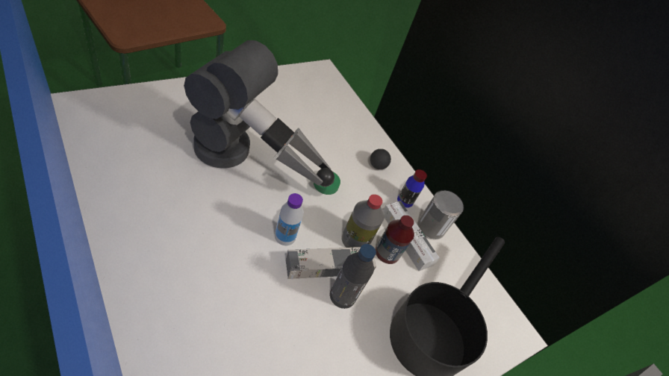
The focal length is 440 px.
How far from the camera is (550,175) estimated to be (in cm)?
123.2

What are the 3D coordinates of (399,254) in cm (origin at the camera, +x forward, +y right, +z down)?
(99.5, 14.5, 15.0)

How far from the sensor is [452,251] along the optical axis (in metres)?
1.09

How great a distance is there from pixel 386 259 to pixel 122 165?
0.64 metres

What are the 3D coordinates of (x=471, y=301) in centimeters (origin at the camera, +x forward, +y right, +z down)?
(90.0, 27.8, 22.9)

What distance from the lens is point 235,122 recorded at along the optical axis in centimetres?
100.6

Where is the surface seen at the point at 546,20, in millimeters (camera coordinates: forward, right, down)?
(1135, 541, -428)

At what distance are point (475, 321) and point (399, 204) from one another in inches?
12.96

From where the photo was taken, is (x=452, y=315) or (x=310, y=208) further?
(x=310, y=208)

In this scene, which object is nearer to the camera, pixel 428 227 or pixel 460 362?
pixel 460 362

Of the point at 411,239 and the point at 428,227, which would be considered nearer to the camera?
the point at 411,239

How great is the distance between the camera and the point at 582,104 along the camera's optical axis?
110.6 cm

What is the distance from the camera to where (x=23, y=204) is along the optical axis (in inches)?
61.84

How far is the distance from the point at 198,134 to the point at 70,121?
0.32 meters

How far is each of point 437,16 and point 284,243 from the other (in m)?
0.94

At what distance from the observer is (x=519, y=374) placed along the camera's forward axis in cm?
160.7

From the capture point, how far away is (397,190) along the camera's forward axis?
1176 millimetres

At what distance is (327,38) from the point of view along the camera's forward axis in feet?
8.86

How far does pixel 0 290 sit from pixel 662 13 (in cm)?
189.7

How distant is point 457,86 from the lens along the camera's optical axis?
144.5 cm

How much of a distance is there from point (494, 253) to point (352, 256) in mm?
339
